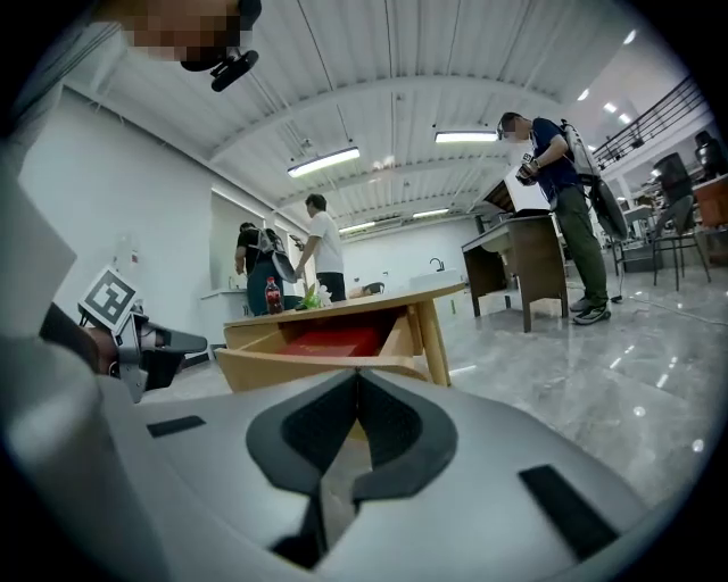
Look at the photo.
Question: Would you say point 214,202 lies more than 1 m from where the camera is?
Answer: Yep

